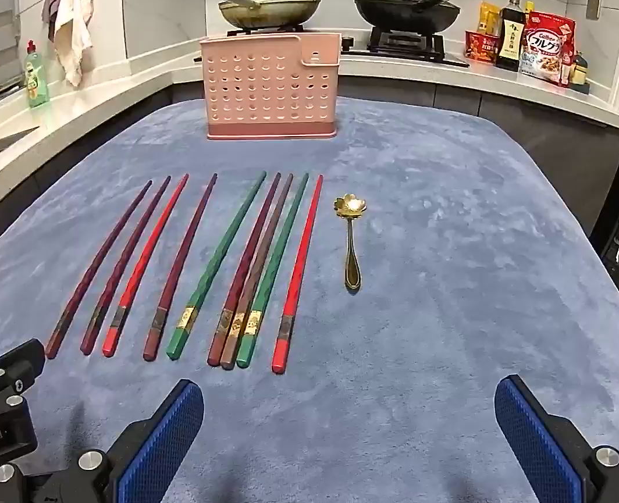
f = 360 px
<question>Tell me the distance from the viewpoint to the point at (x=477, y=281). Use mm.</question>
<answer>254 millimetres, roughly.</answer>
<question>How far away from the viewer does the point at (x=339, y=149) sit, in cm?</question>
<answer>Roughly 44.7 centimetres from the viewpoint.</answer>
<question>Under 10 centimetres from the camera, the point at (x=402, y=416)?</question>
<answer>no</answer>
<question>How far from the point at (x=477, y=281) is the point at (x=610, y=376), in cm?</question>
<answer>Approximately 13.0 centimetres.</answer>
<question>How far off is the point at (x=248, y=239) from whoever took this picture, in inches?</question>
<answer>Roughly 11.7 inches.</answer>
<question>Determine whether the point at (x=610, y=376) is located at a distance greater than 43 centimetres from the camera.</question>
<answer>no</answer>
